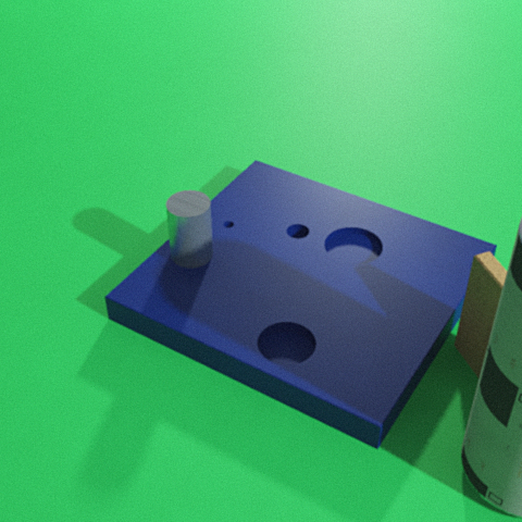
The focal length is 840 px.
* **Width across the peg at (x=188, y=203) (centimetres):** 2.3
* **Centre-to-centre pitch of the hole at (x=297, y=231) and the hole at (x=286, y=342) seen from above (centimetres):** 8.4
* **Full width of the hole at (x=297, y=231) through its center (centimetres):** 1.3
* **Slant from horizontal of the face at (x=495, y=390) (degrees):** 90
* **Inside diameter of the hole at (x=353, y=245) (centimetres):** 3.1
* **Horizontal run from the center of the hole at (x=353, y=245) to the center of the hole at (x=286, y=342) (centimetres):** 8.1
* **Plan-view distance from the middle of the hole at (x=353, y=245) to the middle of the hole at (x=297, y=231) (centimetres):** 3.2
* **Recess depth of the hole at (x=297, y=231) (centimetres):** 0.8
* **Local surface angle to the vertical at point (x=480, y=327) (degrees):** 0
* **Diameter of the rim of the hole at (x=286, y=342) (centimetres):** 2.8
